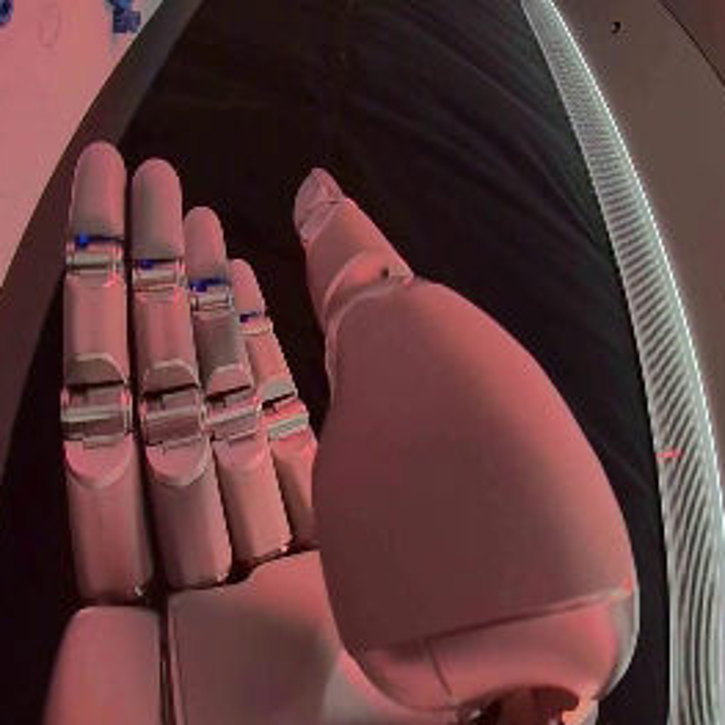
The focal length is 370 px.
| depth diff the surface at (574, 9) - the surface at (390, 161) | 83.0 cm. |
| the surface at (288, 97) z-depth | 86.8 cm. |
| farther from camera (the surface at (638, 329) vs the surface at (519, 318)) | The surface at (638, 329). |
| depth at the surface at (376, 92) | 103.4 cm. |
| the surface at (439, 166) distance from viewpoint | 104.9 cm. |
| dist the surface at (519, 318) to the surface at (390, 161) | 50.8 cm. |
